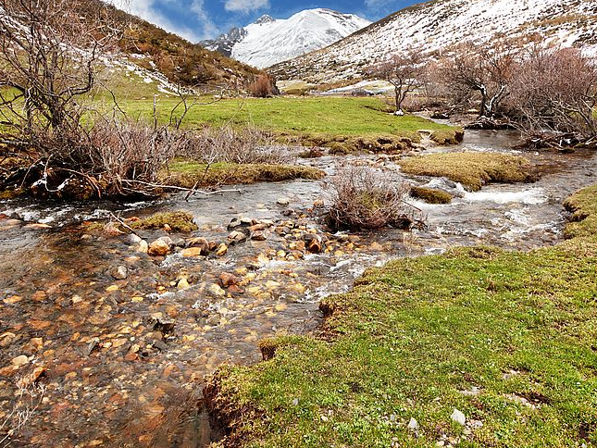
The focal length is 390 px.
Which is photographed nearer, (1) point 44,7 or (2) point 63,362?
(2) point 63,362

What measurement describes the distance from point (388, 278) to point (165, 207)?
32.4ft

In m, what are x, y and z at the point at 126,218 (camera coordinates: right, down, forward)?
(-5.77, -0.17, 13.91)

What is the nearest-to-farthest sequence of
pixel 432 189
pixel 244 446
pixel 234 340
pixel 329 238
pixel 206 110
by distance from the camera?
pixel 244 446 → pixel 234 340 → pixel 329 238 → pixel 432 189 → pixel 206 110

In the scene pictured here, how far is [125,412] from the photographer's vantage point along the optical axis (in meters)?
5.82

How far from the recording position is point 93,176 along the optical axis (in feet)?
51.1

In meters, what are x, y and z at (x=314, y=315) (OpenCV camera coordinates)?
(0.36, 1.91, 8.15)

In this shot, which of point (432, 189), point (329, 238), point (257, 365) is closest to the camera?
point (257, 365)

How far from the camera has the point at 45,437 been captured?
5.44 metres

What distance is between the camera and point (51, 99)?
1393cm

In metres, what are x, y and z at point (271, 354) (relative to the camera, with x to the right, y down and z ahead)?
(-0.43, 2.27, 6.82)

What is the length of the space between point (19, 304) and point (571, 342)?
10.4m

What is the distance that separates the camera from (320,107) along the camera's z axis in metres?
44.1

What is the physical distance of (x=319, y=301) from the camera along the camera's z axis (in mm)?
8631

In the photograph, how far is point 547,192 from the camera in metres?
16.9

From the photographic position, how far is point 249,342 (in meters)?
7.38

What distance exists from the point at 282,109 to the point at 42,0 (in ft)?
94.8

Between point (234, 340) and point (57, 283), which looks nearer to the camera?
point (234, 340)

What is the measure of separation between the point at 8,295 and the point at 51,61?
836 cm

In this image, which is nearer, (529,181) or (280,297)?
(280,297)

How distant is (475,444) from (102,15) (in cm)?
1663

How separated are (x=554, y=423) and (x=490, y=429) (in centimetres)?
84

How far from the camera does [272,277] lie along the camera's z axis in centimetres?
981
